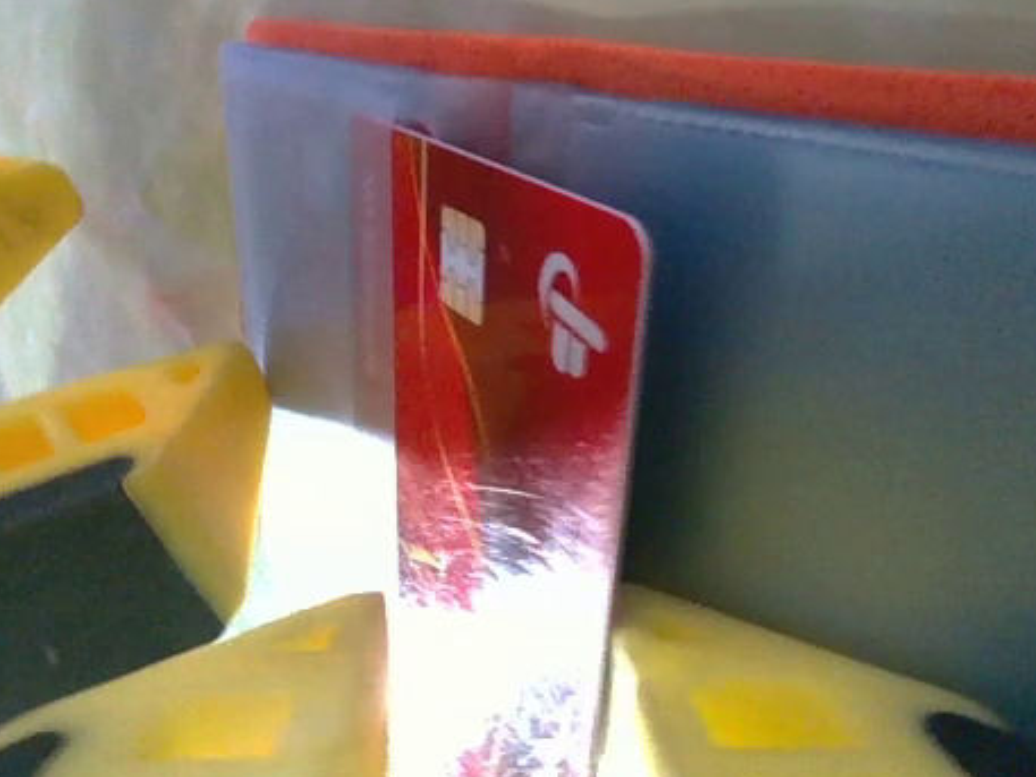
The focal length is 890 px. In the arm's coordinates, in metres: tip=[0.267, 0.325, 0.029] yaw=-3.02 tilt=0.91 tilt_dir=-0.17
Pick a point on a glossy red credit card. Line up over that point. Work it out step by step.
Glossy red credit card: at (506, 386)
Spot straight below the gripper: (517, 618)
Gap right in the picture ≈ -0.001 m
Gap up in the picture ≈ 0.026 m
Picture right, in the arm's axes = (cos(yaw), sin(yaw)) = (cos(-3.02), sin(-3.02)) = (-0.993, -0.121)
Picture up, in the arm's axes = (-sin(yaw), cos(yaw)) = (0.121, -0.993)
Move = gap right * picture right + gap up * picture up = -0.001 * (-0.993, -0.121) + 0.026 * (0.121, -0.993) = (0.004, -0.026) m
New position = tip + move = (0.267, 0.325) + (0.004, -0.026) = (0.271, 0.299) m
Distance to move = sqrt(0.004^2 + (-0.026)^2) = 0.026 m
Already lined up (within 0.02 m)? 0.026 >= 0.02, so no
